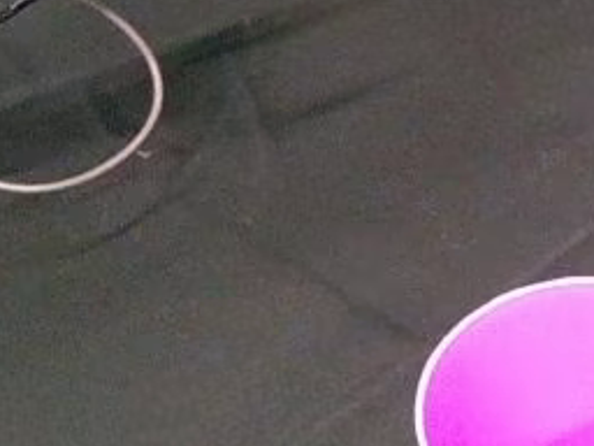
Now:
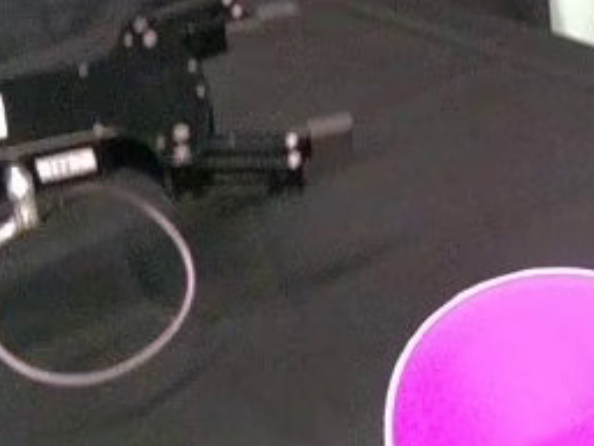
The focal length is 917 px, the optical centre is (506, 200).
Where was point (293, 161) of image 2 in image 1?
out of view
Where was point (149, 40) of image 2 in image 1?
out of view
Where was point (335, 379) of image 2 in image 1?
[319, 207]
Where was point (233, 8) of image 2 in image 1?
out of view
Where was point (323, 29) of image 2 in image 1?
out of view
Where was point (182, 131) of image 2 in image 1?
out of view
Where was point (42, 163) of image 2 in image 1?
out of view
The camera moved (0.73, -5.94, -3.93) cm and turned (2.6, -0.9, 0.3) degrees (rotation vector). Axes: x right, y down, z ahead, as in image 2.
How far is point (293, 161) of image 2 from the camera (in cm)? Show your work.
Match in image 1: out of view, so can't triangulate
Depth ≈ 36.1 cm
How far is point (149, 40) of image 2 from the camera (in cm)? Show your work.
Match in image 1: out of view, so can't triangulate
Depth ≈ 38.8 cm
